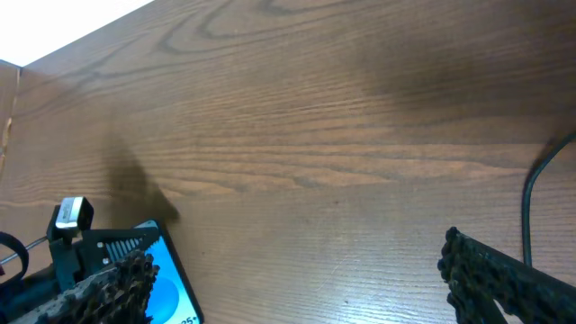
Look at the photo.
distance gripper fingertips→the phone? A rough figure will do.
The gap from the gripper tips to the phone is around 322 mm.
